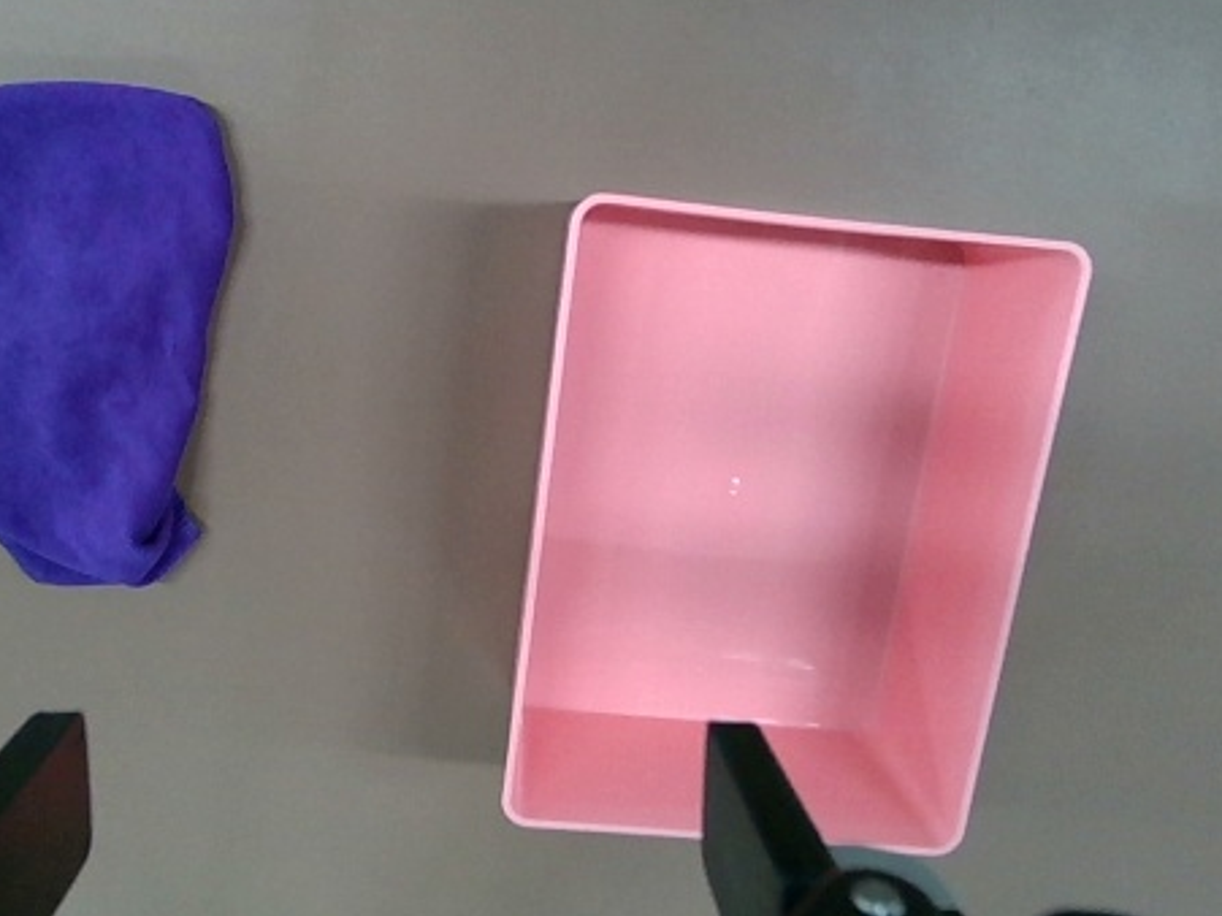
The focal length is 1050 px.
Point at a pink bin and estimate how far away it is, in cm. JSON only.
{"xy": [792, 518], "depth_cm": 59.9}
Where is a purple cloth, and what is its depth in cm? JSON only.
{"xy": [39, 359], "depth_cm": 57.1}
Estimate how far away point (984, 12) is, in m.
0.544
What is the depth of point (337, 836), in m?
0.643
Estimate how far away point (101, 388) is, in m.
0.573
